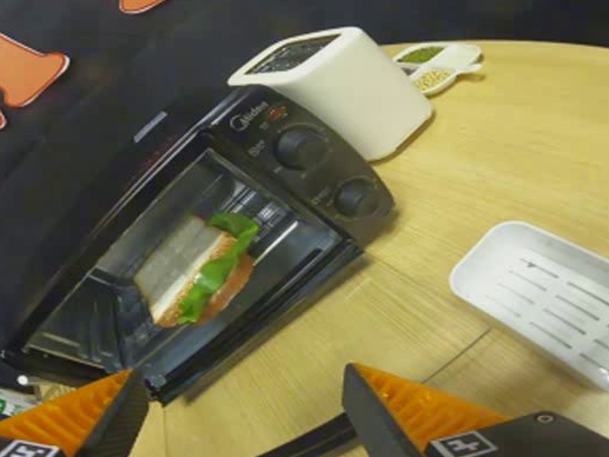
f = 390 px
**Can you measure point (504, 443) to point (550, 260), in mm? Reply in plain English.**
Straight-line distance, point (504, 443) to point (550, 260): 166 mm.

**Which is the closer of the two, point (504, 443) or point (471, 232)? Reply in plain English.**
In this photo, of point (504, 443) and point (471, 232), the one closer to the camera is point (504, 443).

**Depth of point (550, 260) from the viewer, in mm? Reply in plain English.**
As far as I can tell, point (550, 260) is 201 mm from the camera.

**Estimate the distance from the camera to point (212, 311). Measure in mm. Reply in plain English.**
From the lens, point (212, 311) is about 314 mm away.

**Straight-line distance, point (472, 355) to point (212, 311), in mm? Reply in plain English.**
The segment joining point (472, 355) and point (212, 311) has a length of 213 mm.

